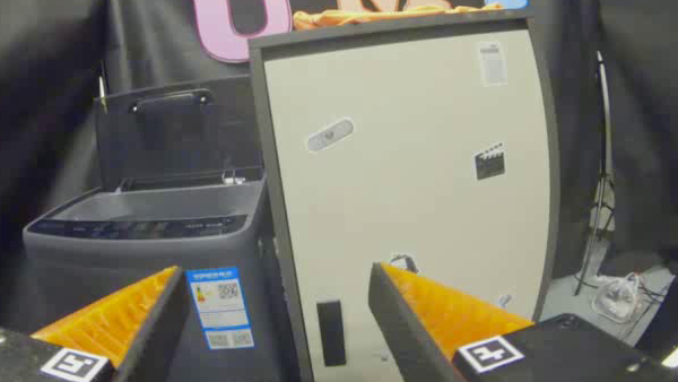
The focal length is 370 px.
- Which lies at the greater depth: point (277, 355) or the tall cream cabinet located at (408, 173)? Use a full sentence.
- Checking point (277, 355) against the tall cream cabinet located at (408, 173), the farther from the camera turns out to be point (277, 355).
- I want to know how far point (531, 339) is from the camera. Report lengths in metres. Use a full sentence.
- Point (531, 339) sits 0.082 metres from the camera.
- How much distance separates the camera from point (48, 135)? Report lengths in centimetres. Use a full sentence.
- Relative to the camera, point (48, 135) sits at a depth of 60.7 centimetres.
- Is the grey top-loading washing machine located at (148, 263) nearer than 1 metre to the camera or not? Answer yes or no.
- yes
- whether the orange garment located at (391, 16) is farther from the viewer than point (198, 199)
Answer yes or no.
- no
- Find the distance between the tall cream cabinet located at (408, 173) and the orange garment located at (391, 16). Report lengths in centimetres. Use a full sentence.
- The distance of the tall cream cabinet located at (408, 173) from the orange garment located at (391, 16) is about 20.5 centimetres.
